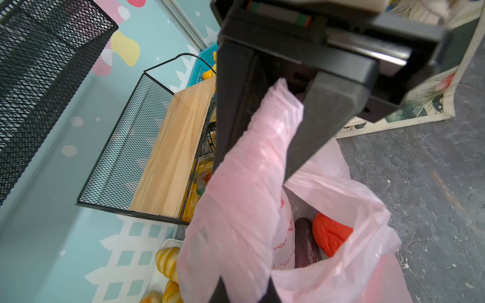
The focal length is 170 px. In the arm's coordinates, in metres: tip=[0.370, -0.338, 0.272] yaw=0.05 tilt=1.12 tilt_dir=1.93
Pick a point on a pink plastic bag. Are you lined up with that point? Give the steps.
Pink plastic bag: pixel (233, 231)
Spot straight below the gripper: (327, 255)
Gap right in the image: about 0.012 m (measured in the arm's xy plane; from this camera angle, the point appears left of the landing spot)
Gap up in the image: about 0.002 m
Image right, in the arm's axes = (cos(yaw), sin(yaw)) = (cos(0.05), sin(0.05)) = (0.999, 0.050)
Image up, in the arm's axes = (-sin(yaw), cos(yaw)) = (-0.050, 0.999)
Move = gap right * image right + gap up * image up = 0.012 * (0.999, 0.050) + 0.002 * (-0.050, 0.999) = (0.012, 0.003) m
Target = tip + move = (0.370, -0.338) + (0.012, 0.003) = (0.382, -0.335) m
Length of the move = sqrt(0.012^2 + 0.003^2) = 0.012 m
Lined up (within 0.02 m)? 0.012 < 0.02, so yes
